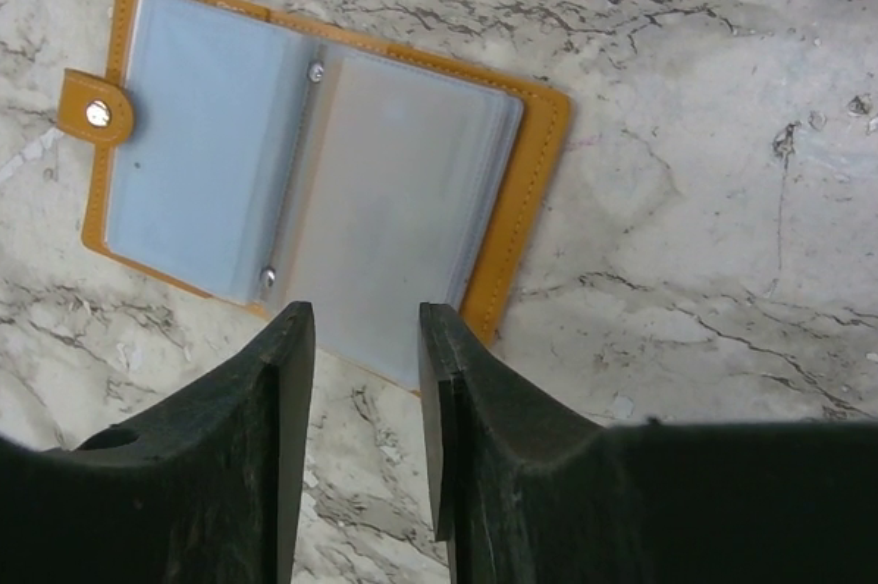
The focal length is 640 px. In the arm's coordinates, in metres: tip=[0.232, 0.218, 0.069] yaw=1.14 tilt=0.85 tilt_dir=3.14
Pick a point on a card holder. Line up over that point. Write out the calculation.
Card holder: at (325, 162)
Where the gripper would land: (437, 279)
Error right in the image ≈ -0.036 m
Error up in the image ≈ 0.035 m
Image right, in the arm's axes = (cos(yaw), sin(yaw)) = (cos(1.14), sin(1.14)) = (0.418, 0.909)
Image up, in the arm's axes = (-sin(yaw), cos(yaw)) = (-0.909, 0.418)
Move = error right × image right + error up × image up = -0.036 × (0.418, 0.909) + 0.035 × (-0.909, 0.418) = (-0.047, -0.018) m
Target = tip + move = (0.232, 0.218) + (-0.047, -0.018) = (0.185, 0.200) m
Distance to move = √((-0.047)² + (-0.018)²) = 0.050 m
Lined up already (within 0.02 m)? 0.050 ≥ 0.02, so no
